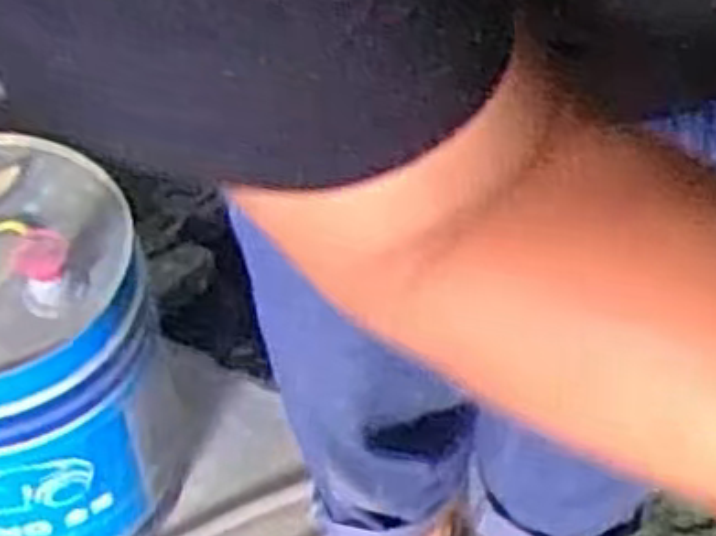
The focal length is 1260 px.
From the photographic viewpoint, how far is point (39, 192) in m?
1.05

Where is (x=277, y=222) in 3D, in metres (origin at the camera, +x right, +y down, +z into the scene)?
(-0.023, -0.013, 0.361)

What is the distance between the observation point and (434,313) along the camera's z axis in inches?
13.80

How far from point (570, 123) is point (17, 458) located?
0.75 metres

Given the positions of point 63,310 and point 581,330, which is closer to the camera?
point 581,330

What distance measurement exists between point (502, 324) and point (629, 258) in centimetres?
4.0

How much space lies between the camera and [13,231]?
1026 mm

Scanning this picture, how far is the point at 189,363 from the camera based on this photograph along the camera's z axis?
1.35 meters

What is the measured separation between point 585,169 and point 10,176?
82.8 centimetres

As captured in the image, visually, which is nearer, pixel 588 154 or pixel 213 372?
pixel 588 154

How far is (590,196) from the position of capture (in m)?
0.34

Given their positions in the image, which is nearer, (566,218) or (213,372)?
(566,218)

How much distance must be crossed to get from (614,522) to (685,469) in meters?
0.62

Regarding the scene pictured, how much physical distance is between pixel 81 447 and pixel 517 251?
0.77m

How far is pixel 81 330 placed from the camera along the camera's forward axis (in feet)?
3.19

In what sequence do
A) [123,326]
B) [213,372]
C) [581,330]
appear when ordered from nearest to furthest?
[581,330] → [123,326] → [213,372]

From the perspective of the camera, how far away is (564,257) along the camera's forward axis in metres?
0.33

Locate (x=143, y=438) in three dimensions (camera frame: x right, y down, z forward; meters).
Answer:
(-0.193, 0.154, 1.141)

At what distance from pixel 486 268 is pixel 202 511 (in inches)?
39.05

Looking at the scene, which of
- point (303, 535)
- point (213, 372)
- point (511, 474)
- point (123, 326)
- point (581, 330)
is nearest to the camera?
point (581, 330)

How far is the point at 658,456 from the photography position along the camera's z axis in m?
0.32

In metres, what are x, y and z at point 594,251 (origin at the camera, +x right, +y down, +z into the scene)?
(0.061, -0.004, 0.326)

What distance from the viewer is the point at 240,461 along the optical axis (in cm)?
132.2
